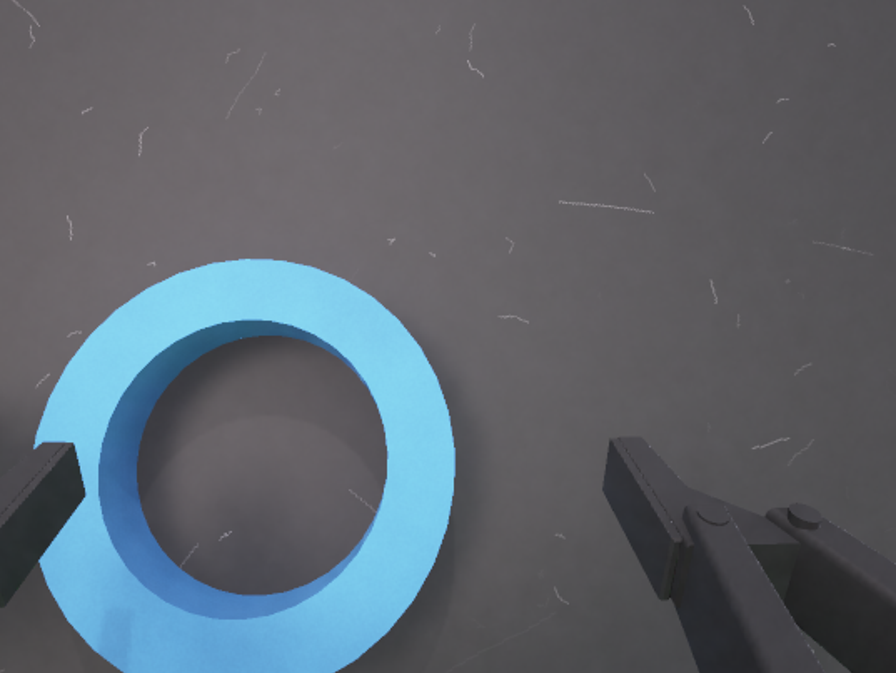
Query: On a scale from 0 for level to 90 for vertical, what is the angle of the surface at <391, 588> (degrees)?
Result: ~0 degrees
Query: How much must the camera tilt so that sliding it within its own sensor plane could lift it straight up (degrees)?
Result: ~78 degrees
